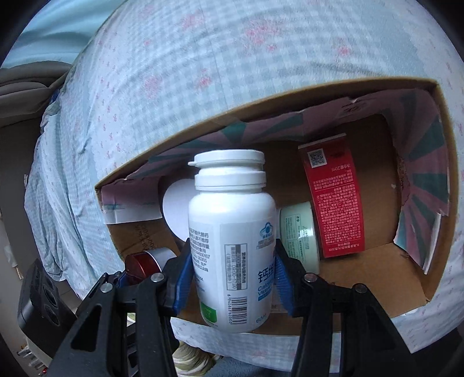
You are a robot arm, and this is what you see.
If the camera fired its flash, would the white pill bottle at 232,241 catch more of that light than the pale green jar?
yes
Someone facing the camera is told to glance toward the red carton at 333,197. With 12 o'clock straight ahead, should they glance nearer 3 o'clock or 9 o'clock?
9 o'clock
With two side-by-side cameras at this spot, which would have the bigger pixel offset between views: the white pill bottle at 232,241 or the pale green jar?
the white pill bottle
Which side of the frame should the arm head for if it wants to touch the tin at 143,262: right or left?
left
